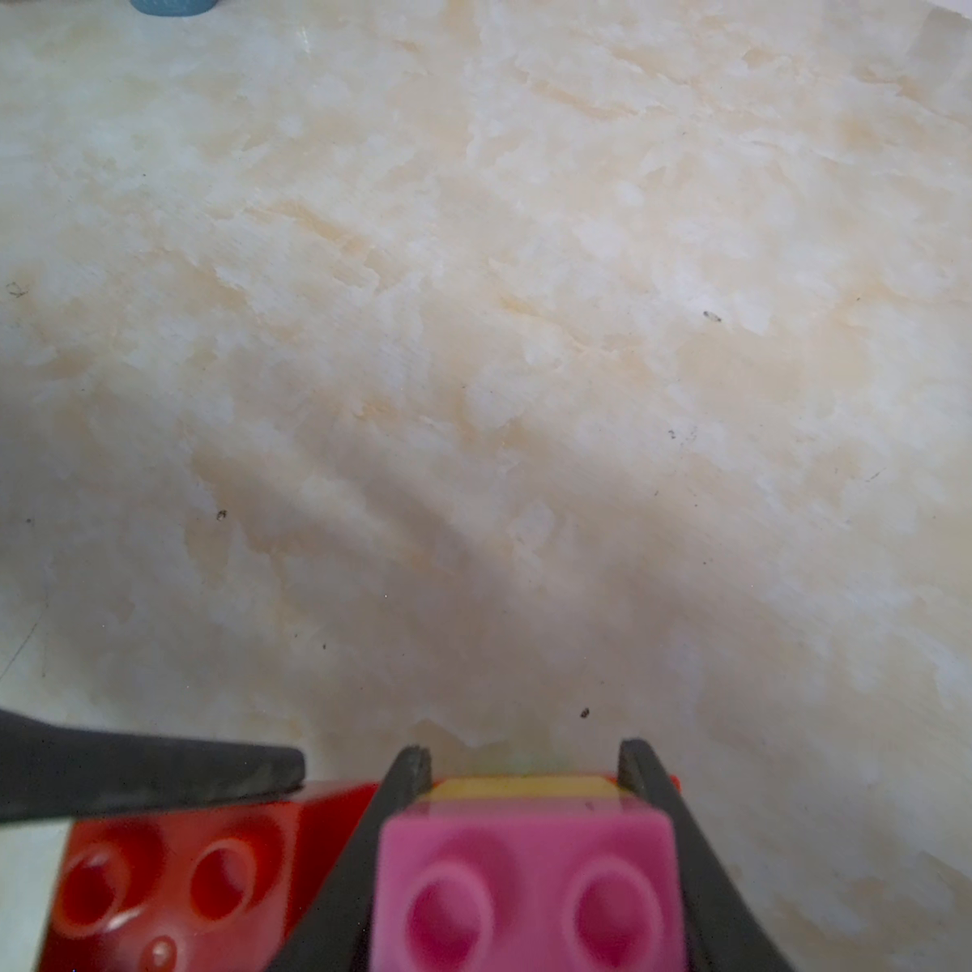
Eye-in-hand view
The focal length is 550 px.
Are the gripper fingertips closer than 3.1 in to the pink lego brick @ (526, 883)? Yes.
